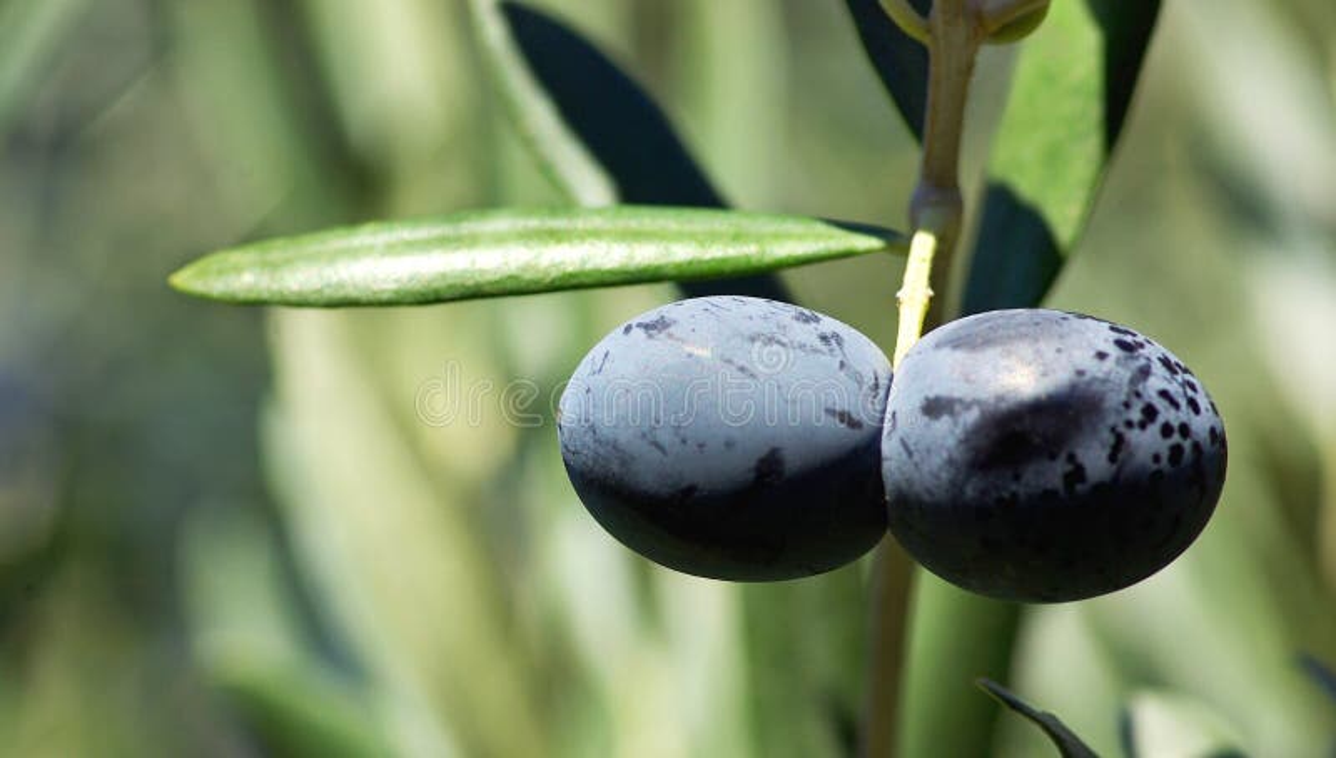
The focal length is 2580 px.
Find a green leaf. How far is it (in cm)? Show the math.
Location: (521, 256)
Opposite edges: (171, 281), (897, 236)
Size in pixels = sqrt((897 - 171)**2 + (281 - 236)**2) = 727 px
Actual size ~ 4.8 cm
Depth = focal length * actual size / size in pixels = 2580 * 4.8 / 727 = 17.0 cm
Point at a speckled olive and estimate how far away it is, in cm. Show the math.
Location: (1049, 454)
Opposite edges: (882, 444), (1223, 464)
Size in pixels = sqrt((1223 - 882)**2 + (464 - 444)**2) = 342 px
Actual size ~ 2.0 cm
Depth = focal length * actual size / size in pixels = 2580 * 2.0 / 342 = 15.1 cm
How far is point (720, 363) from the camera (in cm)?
15.2
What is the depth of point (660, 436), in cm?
15.1
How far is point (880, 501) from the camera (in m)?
0.155
